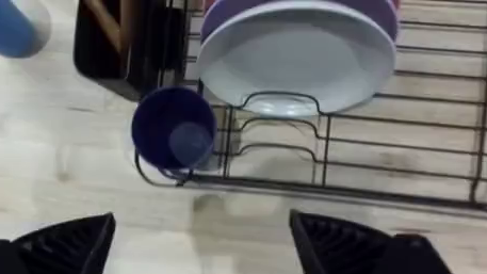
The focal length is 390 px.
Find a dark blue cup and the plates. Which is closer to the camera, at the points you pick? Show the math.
Dark blue cup: at (174, 130), depth ≈ 43.9 cm
Plates: at (296, 53), depth ≈ 36.6 cm
Depths: 36.6 < 43.9
Closer to the camera: plates
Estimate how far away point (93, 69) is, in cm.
37.0
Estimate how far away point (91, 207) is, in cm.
47.3
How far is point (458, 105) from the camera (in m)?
0.430
